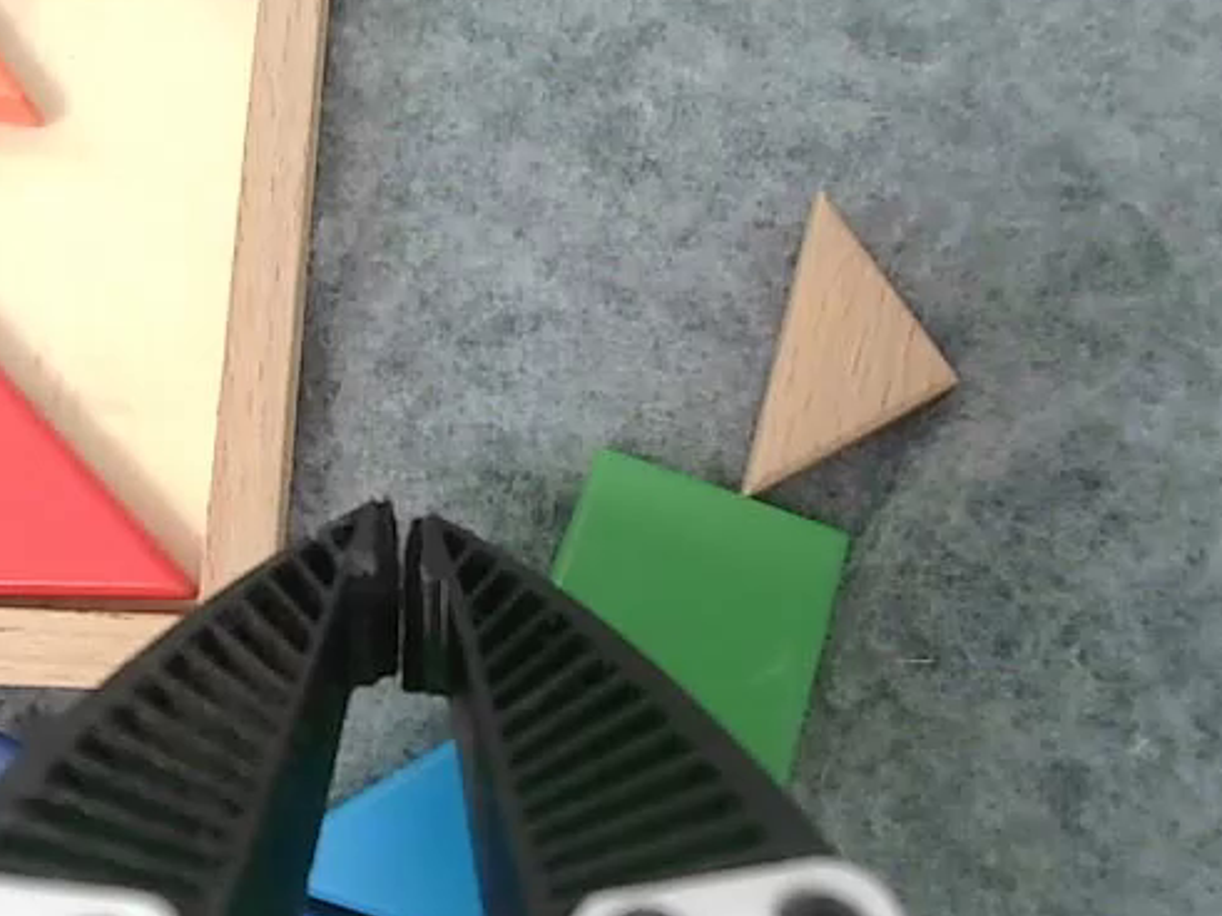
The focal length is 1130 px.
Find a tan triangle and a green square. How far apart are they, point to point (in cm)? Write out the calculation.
Tan triangle: pixel (857, 362), depth: about 15.9 cm
Green square: pixel (715, 578), depth: about 14.8 cm
Gap across the image: about 3.6 cm
Depth gap = 15.9 - 14.8 = 1.1 cm
Distance = sqrt(gap across the image^2 + depth gap^2) = sqrt(3.6^2 + 1.1^2) = 3.8 cm
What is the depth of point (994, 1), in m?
0.18
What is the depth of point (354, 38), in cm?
18.0
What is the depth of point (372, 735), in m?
0.15
